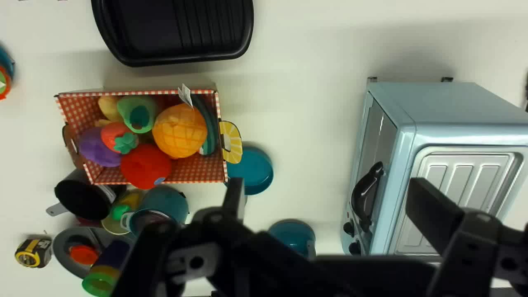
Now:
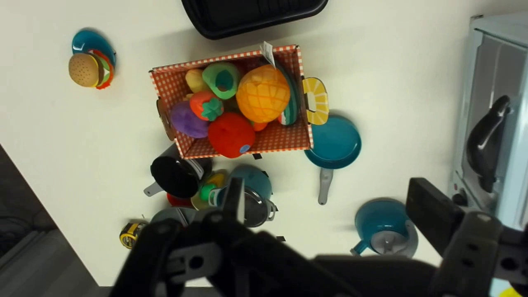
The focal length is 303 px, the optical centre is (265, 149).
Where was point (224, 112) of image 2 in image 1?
[139, 144]
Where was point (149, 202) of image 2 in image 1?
[52, 220]
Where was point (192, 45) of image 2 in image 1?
[108, 66]
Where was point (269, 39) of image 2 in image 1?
[191, 72]
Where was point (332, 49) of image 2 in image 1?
[250, 89]
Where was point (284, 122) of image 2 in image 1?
[201, 152]
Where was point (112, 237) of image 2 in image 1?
[6, 253]
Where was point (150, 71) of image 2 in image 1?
[56, 96]
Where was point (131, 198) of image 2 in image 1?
[30, 215]
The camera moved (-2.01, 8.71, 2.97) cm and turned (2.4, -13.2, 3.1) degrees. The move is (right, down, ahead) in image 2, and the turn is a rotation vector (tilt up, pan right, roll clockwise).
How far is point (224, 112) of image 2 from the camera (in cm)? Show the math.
Match in image 1: (139, 144)
Lens distortion: small
With the camera's turn undone = (139, 144) rotated by (-2.4, 13.2, -3.1) degrees = (215, 161)
Shift in y = 161 − 112 = 49 px
Pixels from centre = 161 − 149 = 12 px
Depth = (focal length × move down − pixels from centre × move ahead) ÷ shift = (303 × 8.71 − 12 × 2.97) ÷ 49 = (2639.13 − 35.64) ÷ 49 = 2603.49 ÷ 49 = 53.1 cm
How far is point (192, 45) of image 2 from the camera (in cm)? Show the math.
Match in image 1: (108, 66)
Lens distortion: small
With the camera's turn undone = (108, 66) rotated by (-2.4, 13.2, -3.1) degrees = (186, 92)
Shift in y = 92 − 45 = 47 px
Pixels from centre = 92 − 149 = -57 px
Depth = (focal length × move down − pixels from centre × move ahead) ÷ shift = (303 × 8.71 − (-57) × 2.97) ÷ 47 = (2639.13 − (-169.29)) ÷ 47 = 2808.42 ÷ 47 = 59.8 cm
